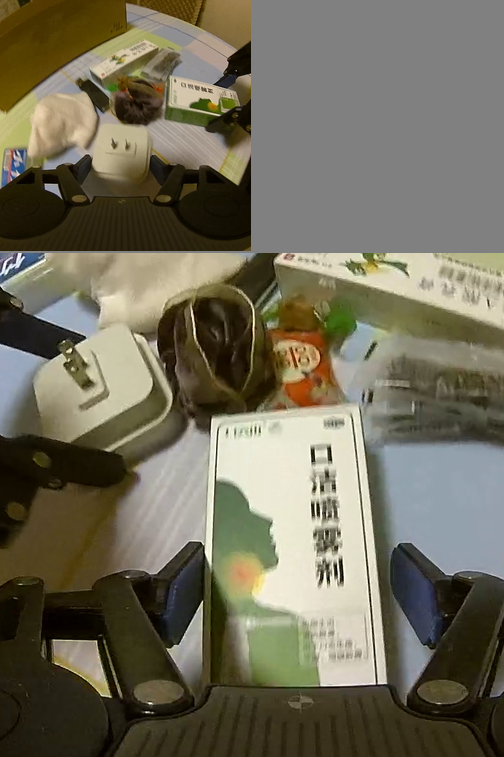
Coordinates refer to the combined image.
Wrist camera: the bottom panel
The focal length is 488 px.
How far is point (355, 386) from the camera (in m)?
0.220
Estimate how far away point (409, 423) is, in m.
0.197
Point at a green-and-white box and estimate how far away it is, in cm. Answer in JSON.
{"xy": [295, 546], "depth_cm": 13.6}
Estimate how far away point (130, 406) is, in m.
0.196
